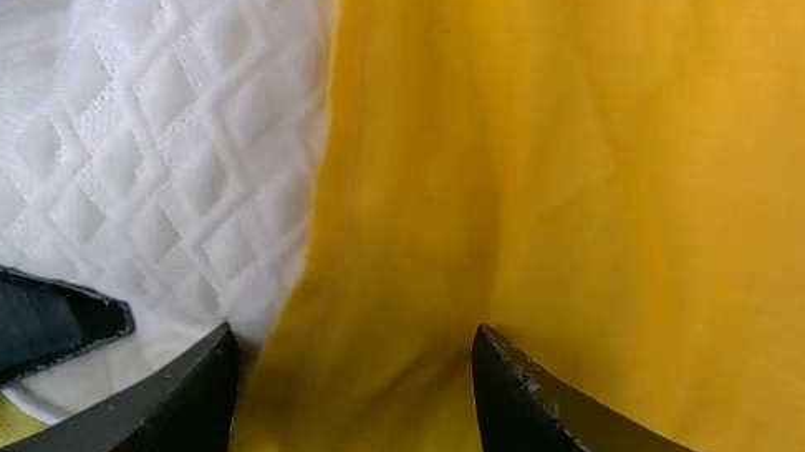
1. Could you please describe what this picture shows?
A close-up of smooth yellow fabric lying beside a white quilted material with a diamond pattern, with dark gripper fingers at the lower edge.
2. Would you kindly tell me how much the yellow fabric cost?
I'm sorry, but I can't tell its price from the photo.
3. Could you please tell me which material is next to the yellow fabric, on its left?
The white quilted material.
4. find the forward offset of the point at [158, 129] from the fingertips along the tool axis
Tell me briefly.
About 19 mm along the axis.
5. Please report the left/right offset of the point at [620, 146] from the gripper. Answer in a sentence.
I'd say 65 mm to the right.
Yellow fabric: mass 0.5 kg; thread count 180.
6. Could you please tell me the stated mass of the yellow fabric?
The stated mass of the yellow fabric is 0.5 kg.
